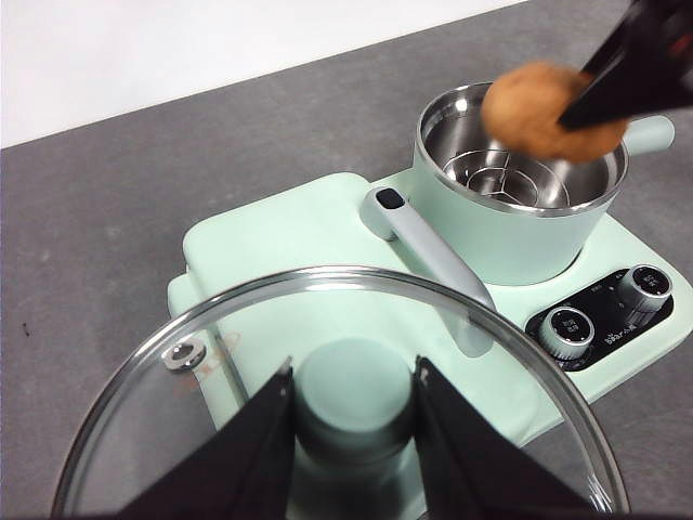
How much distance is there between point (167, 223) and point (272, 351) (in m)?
0.268

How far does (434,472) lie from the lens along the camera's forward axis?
0.325 ft

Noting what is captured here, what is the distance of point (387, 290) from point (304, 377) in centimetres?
9.1

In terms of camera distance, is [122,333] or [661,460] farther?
[122,333]

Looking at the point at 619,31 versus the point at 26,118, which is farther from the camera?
the point at 26,118

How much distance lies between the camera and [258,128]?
61.1 cm

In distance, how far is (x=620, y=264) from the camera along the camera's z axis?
40.9 centimetres

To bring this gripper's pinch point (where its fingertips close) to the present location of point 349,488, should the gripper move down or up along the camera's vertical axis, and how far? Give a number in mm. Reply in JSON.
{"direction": "down", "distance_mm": 21}

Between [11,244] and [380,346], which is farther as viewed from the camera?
[11,244]

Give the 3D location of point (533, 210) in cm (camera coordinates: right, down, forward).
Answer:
(11.9, -3.3, 32.8)

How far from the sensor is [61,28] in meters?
0.527

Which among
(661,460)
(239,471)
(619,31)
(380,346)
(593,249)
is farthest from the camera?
(593,249)

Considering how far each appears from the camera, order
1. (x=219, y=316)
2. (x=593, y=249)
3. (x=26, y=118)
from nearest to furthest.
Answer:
(x=219, y=316)
(x=593, y=249)
(x=26, y=118)

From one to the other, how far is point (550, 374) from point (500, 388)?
145 mm

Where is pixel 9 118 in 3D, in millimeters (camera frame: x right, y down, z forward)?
(-393, -162, 561)

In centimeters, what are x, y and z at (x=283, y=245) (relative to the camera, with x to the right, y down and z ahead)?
(-5.5, -1.2, 37.7)

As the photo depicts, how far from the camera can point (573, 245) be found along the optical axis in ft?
1.212

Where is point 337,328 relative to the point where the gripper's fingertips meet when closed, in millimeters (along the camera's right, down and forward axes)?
(-12, 13, 182)

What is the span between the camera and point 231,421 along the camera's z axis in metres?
0.092

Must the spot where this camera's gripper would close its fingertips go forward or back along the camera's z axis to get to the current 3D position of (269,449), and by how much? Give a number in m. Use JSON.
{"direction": "back", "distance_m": 0.032}

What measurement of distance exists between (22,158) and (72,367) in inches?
11.92

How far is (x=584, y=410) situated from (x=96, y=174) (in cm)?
55.4

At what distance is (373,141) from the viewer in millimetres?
599

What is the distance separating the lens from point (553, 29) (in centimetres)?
78.7

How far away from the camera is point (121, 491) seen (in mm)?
141

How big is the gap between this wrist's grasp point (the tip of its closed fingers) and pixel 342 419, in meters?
0.024

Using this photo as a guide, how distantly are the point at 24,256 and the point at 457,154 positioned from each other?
16.55 inches
